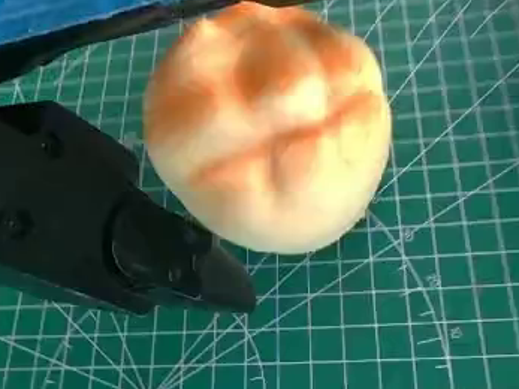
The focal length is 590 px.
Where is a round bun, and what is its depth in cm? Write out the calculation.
Location: (266, 126)
Edges: (154, 68), (380, 182)
Apparent size = sqrt((380 - 154)^2 + (182 - 68)^2) = 253 px
Actual size: about 6.5 cm
Depth = focal length * actual size / apparent size = 590 * 6.5 / 253 = 15.2 cm
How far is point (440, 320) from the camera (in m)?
0.171
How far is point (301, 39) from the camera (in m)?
0.146
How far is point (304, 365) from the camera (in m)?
0.172
